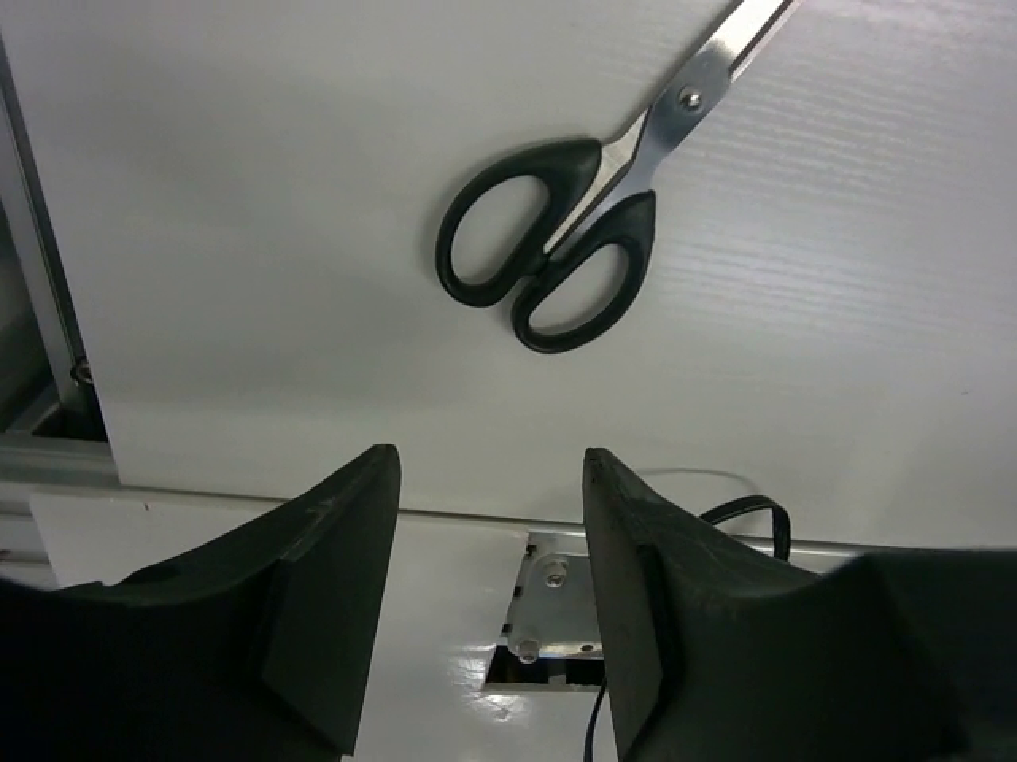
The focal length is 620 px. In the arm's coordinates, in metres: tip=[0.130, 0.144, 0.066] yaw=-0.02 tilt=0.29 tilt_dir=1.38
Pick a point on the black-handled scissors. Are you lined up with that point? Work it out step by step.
Black-handled scissors: at (601, 202)
Going straight down, the gripper lands at: (484, 318)
Error right in the picture ≈ 0.035 m
Error up in the picture ≈ 0.041 m
Picture right, in the arm's axes = (cos(yaw), sin(yaw)) = (cos(-0.02), sin(-0.02)) = (1.000, -0.020)
Picture up, in the arm's axes = (-sin(yaw), cos(yaw)) = (0.020, 1.000)
Move = error right × picture right + error up × picture up = 0.035 × (1.000, -0.020) + 0.041 × (0.020, 1.000) = (0.036, 0.040) m
Goal = tip + move = (0.130, 0.144) + (0.036, 0.040) = (0.166, 0.184) m
Length of the move = √(0.036² + 0.040²) = 0.054 m
Lined up (within 0.02 m)? 0.054 ≥ 0.02, so no
